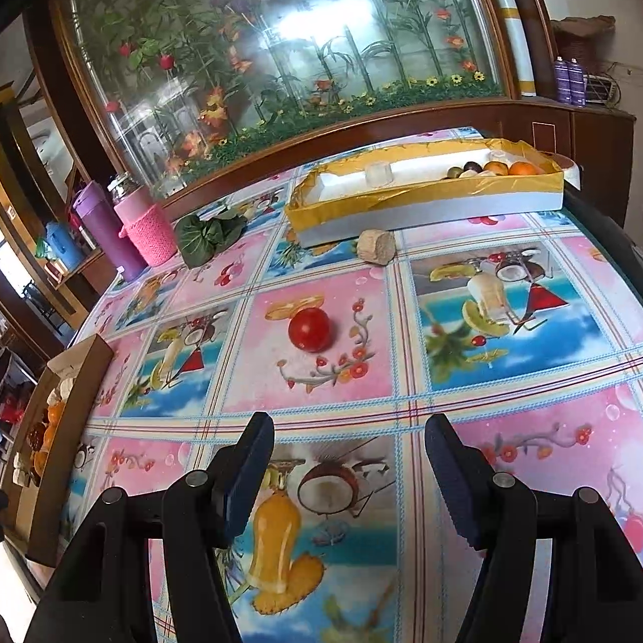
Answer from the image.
Query: Listing them right to left as the camera sees them, which should I name first, the red tomato at (309,327) or the purple flask at (111,246)?
Result: The red tomato.
Query: If the purple flask at (111,246) were pushed directly toward the centre of the photo, which way would it move in the image, left or right?
Result: Right.
Query: With fake shallow focus locked on the nearest part of the scene, which of the red tomato at (309,327) or the purple flask at (111,246) would look crisper?
Result: The red tomato.
Query: In a re-render with exponential distance fog, which would show weaker contrast, the red tomato at (309,327) or the purple flask at (111,246)?
Result: The purple flask.
